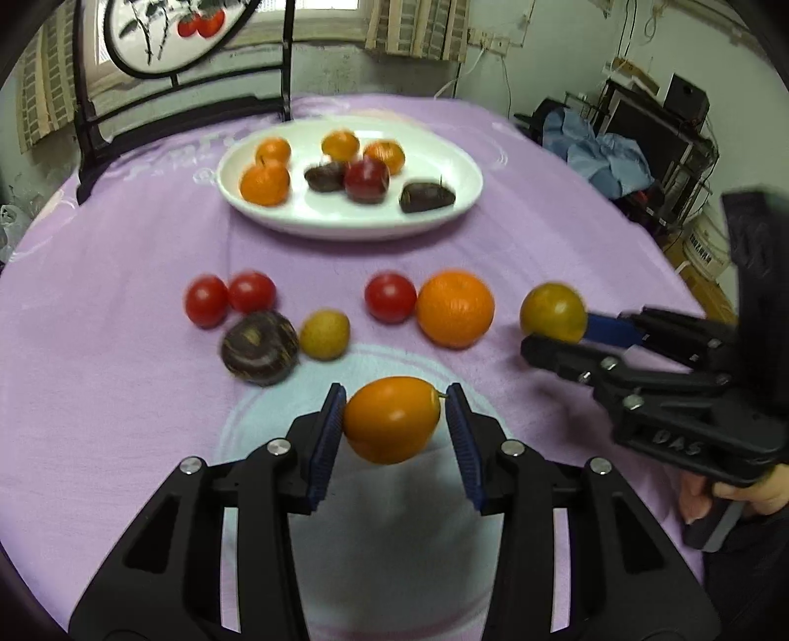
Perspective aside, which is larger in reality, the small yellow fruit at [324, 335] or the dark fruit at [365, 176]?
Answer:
the dark fruit
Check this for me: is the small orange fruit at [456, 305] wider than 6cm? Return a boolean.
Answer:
false
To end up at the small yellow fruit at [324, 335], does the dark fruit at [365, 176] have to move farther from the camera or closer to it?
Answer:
closer
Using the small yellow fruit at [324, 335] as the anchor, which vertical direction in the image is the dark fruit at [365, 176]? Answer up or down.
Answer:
up
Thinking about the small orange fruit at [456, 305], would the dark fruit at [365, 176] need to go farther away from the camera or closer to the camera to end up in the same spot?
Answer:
closer
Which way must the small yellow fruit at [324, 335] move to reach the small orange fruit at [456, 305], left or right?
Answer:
right
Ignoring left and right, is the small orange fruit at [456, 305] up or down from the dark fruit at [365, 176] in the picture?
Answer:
down
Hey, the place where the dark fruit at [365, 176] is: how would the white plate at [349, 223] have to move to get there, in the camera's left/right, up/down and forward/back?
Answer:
right 0.5cm, up 5.3cm and forward 4.2cm
